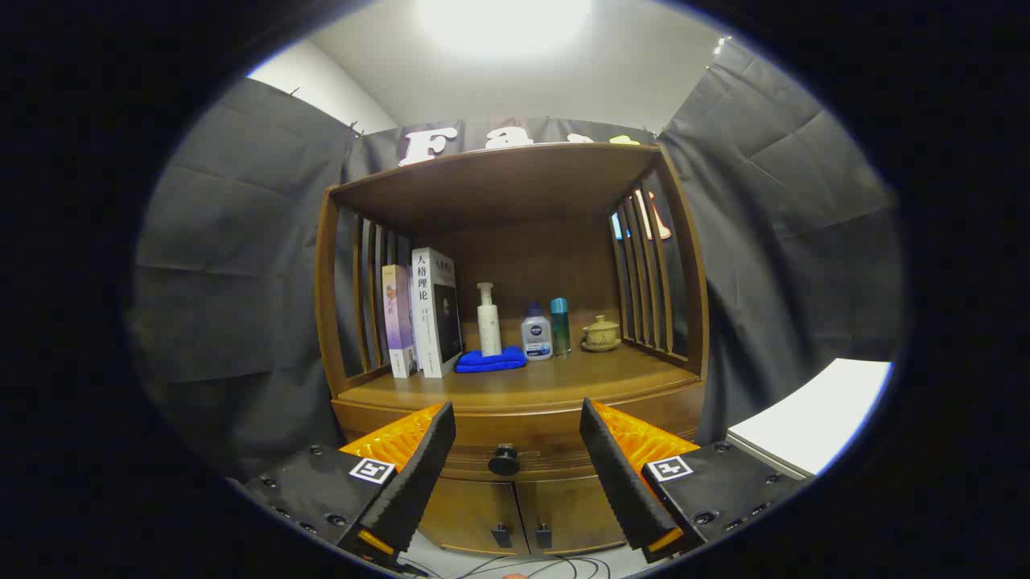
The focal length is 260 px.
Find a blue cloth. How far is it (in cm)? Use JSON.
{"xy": [473, 363], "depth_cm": 47.1}
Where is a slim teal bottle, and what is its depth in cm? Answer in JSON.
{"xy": [559, 306], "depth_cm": 53.9}
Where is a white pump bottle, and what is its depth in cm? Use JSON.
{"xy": [488, 310], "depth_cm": 54.1}
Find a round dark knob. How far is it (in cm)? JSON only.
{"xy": [502, 465], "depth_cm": 24.9}
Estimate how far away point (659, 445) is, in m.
0.082
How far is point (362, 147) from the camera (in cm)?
101.1
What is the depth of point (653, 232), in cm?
40.2
